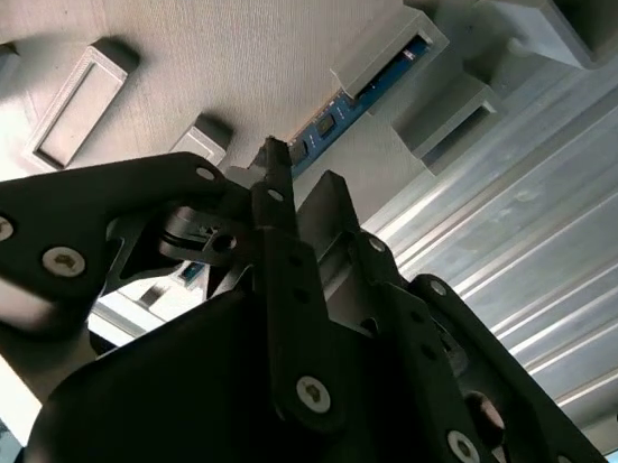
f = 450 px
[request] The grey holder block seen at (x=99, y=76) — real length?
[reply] Estimated 2.3 inches.
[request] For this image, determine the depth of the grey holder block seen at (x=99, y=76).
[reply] About 6.6 inches from the camera.
